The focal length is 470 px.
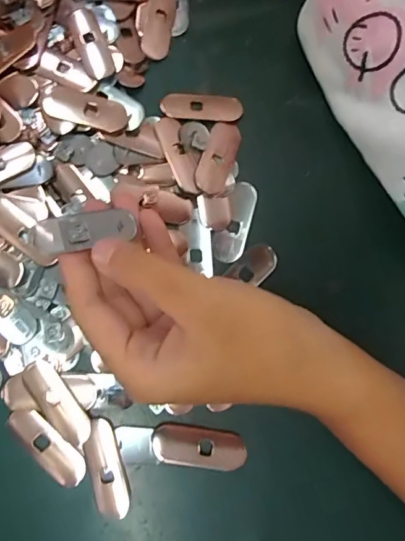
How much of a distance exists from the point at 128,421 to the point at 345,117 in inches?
8.48

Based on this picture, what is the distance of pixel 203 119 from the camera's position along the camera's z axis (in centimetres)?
28.7

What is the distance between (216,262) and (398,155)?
0.372ft

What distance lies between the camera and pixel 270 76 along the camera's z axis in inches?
11.95

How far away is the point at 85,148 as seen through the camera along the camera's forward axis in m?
0.265

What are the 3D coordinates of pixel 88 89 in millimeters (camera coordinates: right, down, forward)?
(-67, -107, 263)

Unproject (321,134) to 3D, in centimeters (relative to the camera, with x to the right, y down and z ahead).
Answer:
(7.6, -9.0, 31.0)

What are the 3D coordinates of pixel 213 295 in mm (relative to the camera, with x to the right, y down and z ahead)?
(3, 10, 190)

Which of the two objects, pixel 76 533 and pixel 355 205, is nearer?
pixel 355 205

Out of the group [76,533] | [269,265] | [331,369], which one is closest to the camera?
[331,369]

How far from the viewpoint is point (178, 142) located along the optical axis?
0.917ft

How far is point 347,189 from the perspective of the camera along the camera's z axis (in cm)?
31.0

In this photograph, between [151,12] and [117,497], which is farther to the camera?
[151,12]

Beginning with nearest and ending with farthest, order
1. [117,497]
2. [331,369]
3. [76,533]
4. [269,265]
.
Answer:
[331,369], [117,497], [269,265], [76,533]

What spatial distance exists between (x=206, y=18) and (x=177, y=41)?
26 mm

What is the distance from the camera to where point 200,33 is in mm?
299

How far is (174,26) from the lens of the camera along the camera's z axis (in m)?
0.294

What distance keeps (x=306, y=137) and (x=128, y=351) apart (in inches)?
7.66

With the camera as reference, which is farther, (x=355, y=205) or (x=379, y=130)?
(x=355, y=205)

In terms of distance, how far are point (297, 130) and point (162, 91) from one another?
0.092 meters

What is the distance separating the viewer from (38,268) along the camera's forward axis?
0.253 meters

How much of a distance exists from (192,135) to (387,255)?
0.453 feet

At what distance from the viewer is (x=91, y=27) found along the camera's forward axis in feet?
0.884
